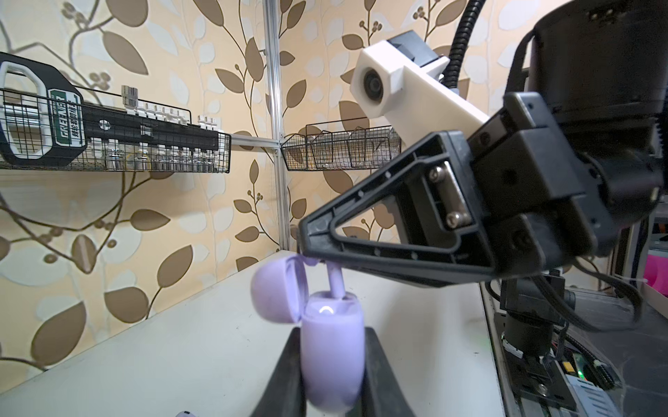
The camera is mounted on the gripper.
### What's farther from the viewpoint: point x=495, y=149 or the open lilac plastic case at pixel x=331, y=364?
Point x=495, y=149

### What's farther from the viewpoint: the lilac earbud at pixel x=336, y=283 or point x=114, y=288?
Point x=114, y=288

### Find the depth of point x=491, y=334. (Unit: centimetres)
45.5 cm

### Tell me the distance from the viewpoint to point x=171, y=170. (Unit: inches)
18.4 in

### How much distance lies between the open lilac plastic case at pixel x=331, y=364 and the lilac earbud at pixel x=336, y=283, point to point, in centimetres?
2.7 cm

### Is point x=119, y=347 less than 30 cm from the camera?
No

